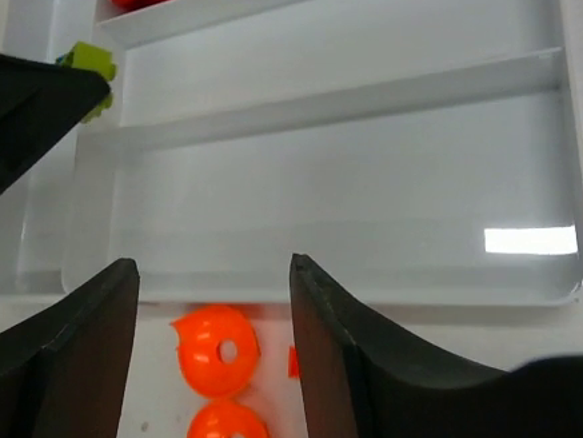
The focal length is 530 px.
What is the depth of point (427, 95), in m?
0.255
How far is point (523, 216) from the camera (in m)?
0.231
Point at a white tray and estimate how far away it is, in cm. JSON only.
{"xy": [350, 96], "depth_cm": 26.2}
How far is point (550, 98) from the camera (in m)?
0.236
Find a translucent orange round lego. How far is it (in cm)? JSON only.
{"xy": [219, 349], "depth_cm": 28.4}
